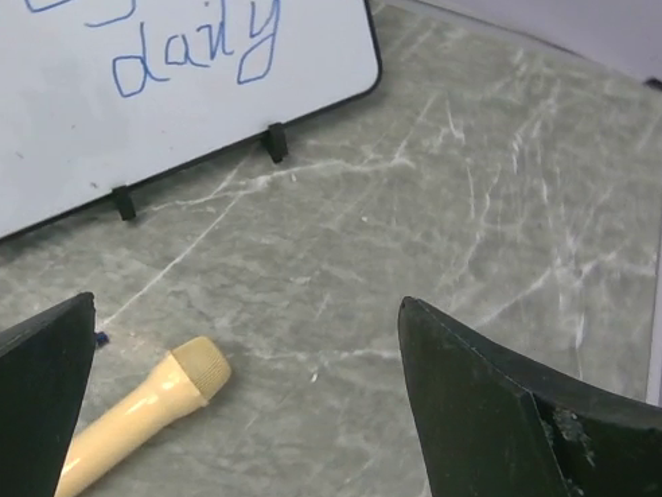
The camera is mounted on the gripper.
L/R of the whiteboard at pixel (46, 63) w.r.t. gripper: left
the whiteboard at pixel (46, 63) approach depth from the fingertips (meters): 0.290
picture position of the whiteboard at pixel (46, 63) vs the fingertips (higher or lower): higher
